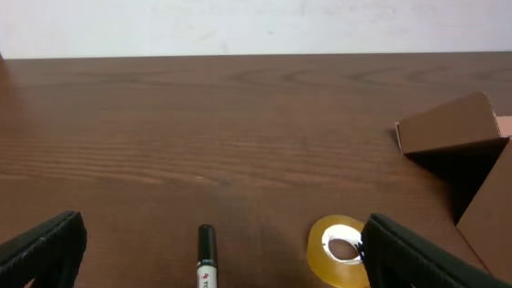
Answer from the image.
how far the tape roll at pixel 341,272 from gripper fingers
17.0 cm.
State the gripper-frame displacement from the fingertips to the black-capped marker at pixel 206,234.
Left by 1.1 cm; down by 12.5 cm; forward by 11.7 cm.
